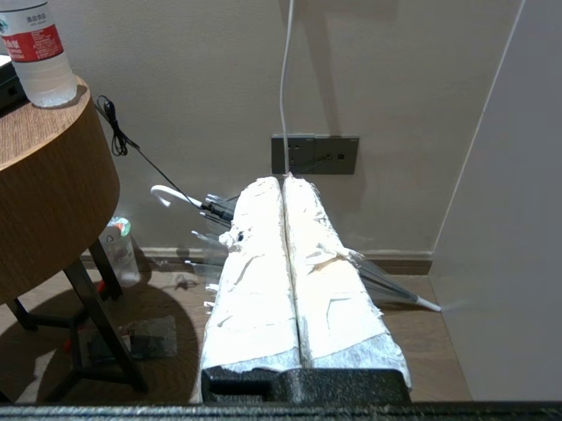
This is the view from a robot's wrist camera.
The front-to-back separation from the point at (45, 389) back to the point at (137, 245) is 8.5 inches.
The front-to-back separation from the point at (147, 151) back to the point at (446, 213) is 4.8 inches.
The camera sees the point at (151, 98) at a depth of 28.3 inches.
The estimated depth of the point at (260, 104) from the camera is 28.8 inches.
